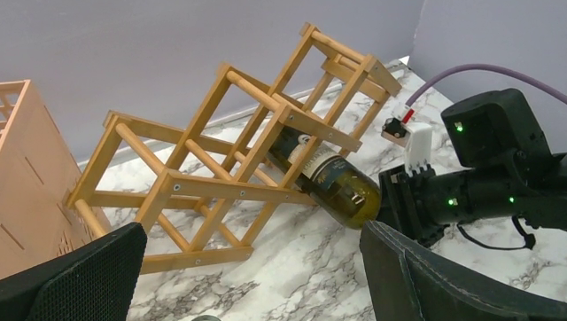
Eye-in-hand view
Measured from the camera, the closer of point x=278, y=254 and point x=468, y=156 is point x=468, y=156.
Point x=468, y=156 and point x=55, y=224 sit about 17.3 inches from each other.
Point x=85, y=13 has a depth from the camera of 21.2 inches.
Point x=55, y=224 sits 16.0 inches from the camera.
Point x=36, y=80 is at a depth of 22.0 inches.
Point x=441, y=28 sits 33.7 inches from the camera.
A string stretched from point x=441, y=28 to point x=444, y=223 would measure 22.6 inches.
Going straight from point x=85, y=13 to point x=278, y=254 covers 17.3 inches.
